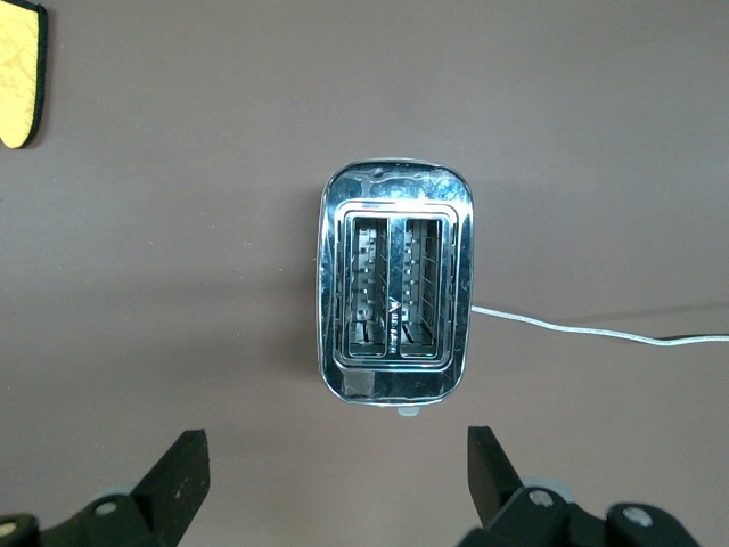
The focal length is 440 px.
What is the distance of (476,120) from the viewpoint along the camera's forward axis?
0.60m

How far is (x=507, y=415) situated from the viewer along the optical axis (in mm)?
647

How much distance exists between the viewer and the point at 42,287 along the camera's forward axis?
60.4cm

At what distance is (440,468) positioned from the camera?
0.65m

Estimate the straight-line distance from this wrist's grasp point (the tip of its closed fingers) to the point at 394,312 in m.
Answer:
0.29

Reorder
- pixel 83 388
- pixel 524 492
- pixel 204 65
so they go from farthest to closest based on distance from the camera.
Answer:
pixel 83 388 → pixel 204 65 → pixel 524 492

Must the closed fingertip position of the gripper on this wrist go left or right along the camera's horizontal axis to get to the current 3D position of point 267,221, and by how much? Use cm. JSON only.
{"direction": "left", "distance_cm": 12.7}

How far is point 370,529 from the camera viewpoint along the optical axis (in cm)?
66.1

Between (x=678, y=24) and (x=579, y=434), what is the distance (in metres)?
0.59

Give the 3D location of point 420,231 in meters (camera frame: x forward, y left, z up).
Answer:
(0.505, -0.061, 0.050)

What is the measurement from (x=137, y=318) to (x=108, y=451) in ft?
0.67

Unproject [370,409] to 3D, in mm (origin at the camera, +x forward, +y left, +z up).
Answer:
(641, -5, -195)

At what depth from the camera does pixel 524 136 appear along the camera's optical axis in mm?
604

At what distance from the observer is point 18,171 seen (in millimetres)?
587

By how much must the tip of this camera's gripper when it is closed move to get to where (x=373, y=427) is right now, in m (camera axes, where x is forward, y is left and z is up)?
(0.480, -0.019, -0.163)

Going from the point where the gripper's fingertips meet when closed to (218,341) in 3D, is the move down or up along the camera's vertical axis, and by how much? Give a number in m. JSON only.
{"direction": "down", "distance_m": 0.034}

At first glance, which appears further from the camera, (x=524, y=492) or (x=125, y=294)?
(x=125, y=294)

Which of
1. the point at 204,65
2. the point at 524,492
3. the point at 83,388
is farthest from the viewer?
the point at 83,388

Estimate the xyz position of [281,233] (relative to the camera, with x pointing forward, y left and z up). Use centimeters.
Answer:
(60.9, 11.8, 5.8)

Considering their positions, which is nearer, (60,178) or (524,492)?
(524,492)

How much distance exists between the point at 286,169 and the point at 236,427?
0.38m

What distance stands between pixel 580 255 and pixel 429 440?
34.4 centimetres

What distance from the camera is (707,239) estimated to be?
627 mm

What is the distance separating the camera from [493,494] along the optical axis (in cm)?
12.1

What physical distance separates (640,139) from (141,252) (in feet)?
2.33

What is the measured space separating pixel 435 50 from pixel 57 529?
0.63m
